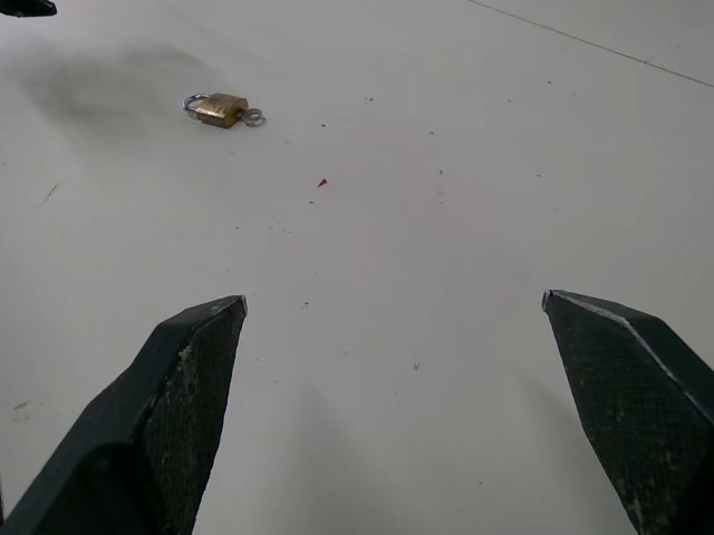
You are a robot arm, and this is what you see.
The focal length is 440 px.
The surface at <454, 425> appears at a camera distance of 5.3in.
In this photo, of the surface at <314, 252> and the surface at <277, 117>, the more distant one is the surface at <277, 117>.
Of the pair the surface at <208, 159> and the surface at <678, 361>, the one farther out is the surface at <208, 159>.
